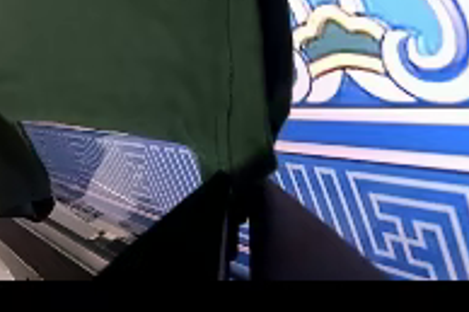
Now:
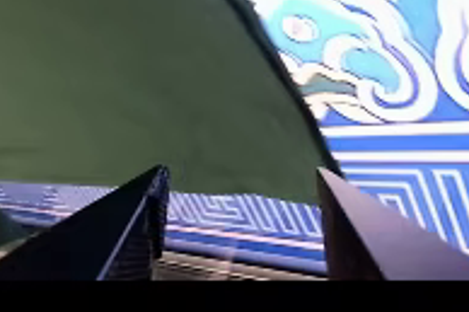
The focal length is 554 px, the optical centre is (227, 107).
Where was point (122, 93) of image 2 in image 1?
[161, 31]
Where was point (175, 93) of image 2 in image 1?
[225, 31]
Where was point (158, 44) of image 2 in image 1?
out of view
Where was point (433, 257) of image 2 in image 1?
on the gripper
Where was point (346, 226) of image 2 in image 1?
on the gripper
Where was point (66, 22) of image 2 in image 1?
out of view
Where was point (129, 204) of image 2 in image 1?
on the gripper
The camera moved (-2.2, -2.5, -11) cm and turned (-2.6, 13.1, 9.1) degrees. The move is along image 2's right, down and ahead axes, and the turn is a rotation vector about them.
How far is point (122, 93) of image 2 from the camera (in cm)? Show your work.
Same point in image 1: (161, 31)
Lens distortion: small
Without the rotation = (161, 31) rotated by (2.6, -13.1, -9.1) degrees = (12, 23)
Disparity in x = 12 - 122 = -110 px
Pixels from centre = 12 - 227 = -215 px
Depth = (focal length * move right - pixels from centre * move ahead) / disparity = (554 * (-2.2) - (-215) * (-11)) / (-110) = (-1218.8 - 2365) / (-110) = -3583.8 / (-110) = 32.6 cm
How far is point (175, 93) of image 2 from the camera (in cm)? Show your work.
Same point in image 1: (225, 31)
Lens distortion: small
Without the rotation = (225, 31) rotated by (2.6, -13.1, -9.1) degrees = (81, 14)
Disparity in x = 81 - 175 = -94 px
Pixels from centre = 81 - 227 = -146 px
Depth = (focal length * move right - pixels from centre * move ahead) / disparity = (554 * (-2.2) - (-146) * (-11)) / (-94) = (-1218.8 - 1606) / (-94) = -2824.8 / (-94) = 30.1 cm
